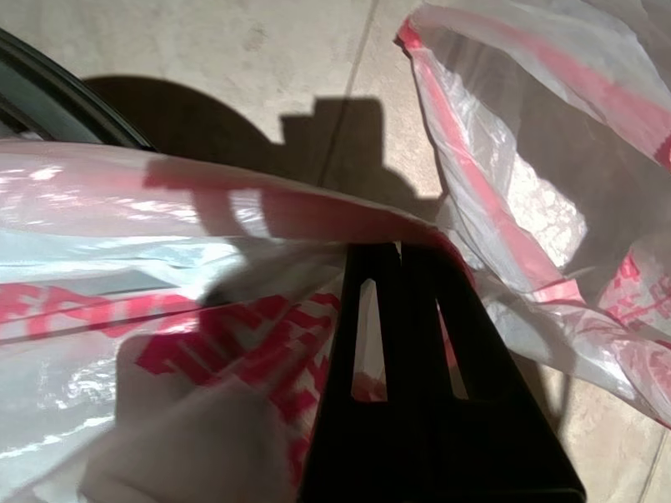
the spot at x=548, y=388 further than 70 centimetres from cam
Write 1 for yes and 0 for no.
0
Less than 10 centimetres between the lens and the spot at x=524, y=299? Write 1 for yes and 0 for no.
0
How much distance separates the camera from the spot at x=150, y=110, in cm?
37.8 centimetres
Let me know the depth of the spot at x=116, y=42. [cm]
37.6 centimetres
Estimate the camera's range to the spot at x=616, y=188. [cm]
37.2 centimetres
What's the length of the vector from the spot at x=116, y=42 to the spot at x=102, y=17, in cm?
2.0 centimetres
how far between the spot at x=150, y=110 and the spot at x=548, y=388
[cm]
35.3 centimetres
